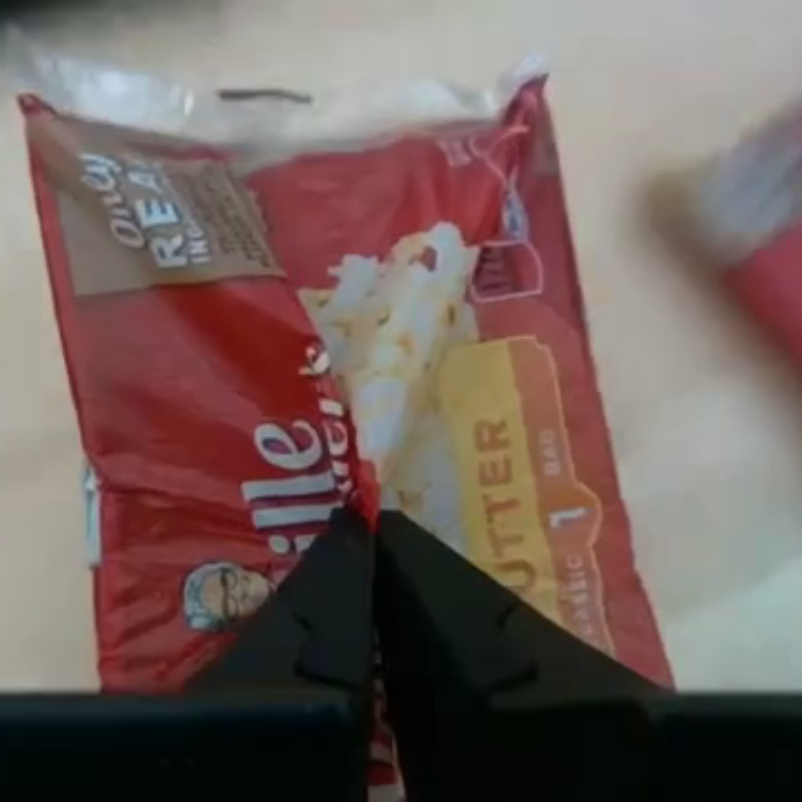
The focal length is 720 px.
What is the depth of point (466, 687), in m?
0.062
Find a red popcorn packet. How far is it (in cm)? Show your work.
Position in the image: (319, 304)
Edges: (76, 407), (586, 337)
Size in the image = √((586 - 76)² + (407 - 337)²) = 515 px
Actual size ≈ 8.4 cm
Distance from the camera = focal length × actual size / size in the image = 720 × 8.4 / 515 = 11.7 cm
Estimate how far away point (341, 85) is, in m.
0.207
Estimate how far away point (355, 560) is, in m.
0.086
